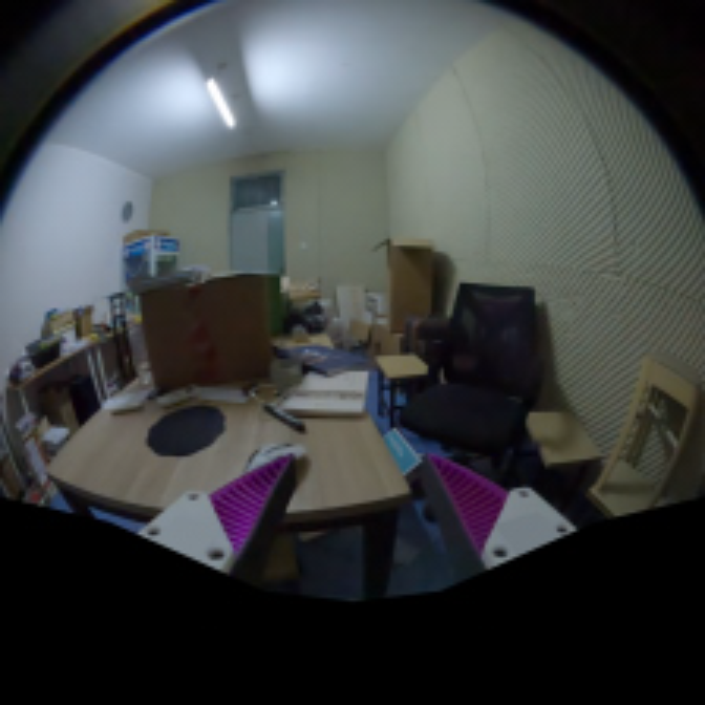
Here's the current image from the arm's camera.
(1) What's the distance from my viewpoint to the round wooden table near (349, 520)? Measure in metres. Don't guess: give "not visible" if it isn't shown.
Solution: not visible
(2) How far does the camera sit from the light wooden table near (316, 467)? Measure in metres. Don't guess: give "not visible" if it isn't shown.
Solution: 0.41m
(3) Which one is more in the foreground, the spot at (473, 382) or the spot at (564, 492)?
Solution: the spot at (564, 492)
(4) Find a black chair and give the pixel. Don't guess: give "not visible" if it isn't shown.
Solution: (479, 372)
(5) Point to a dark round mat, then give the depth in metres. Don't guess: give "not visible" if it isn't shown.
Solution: (187, 426), 0.52m
